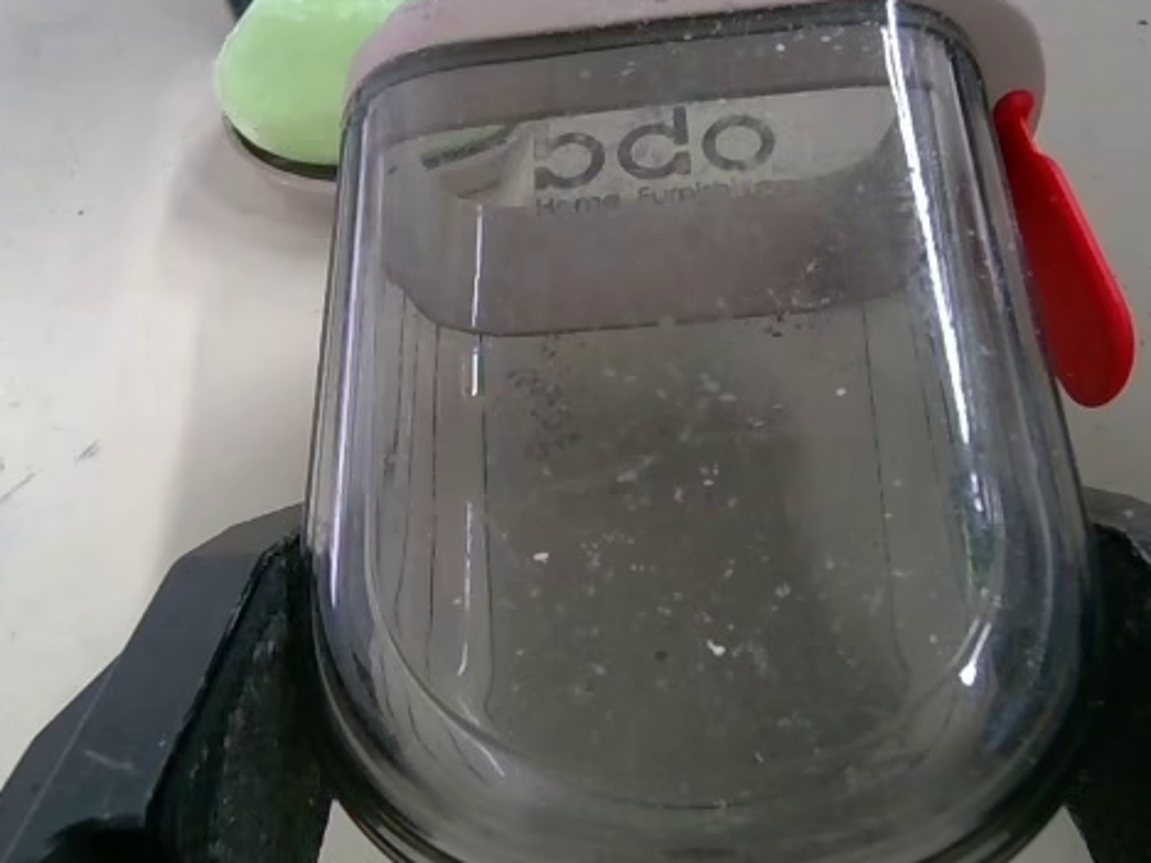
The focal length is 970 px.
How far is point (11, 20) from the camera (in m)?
0.194
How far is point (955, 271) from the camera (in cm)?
8.5
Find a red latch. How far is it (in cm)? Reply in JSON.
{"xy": [1080, 303], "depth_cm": 9.8}
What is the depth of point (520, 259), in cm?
9.2
